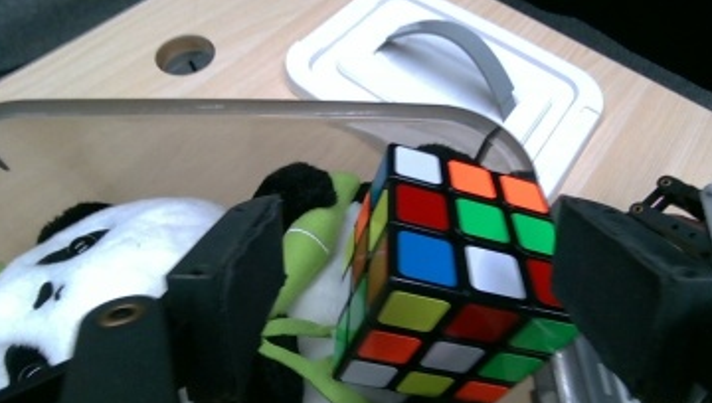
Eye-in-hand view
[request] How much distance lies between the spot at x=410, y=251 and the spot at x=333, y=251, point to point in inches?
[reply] roughly 2.4 inches
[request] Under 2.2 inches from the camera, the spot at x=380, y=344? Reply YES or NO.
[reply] NO
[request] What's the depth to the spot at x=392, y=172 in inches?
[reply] The depth is 5.5 inches.
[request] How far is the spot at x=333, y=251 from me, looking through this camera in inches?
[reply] Estimated at 6.9 inches.
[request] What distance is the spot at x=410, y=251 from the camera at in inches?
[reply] The depth is 4.6 inches.
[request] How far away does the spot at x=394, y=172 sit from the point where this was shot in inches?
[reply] 5.5 inches.
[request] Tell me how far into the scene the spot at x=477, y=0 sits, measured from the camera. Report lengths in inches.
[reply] Looks like 16.4 inches.
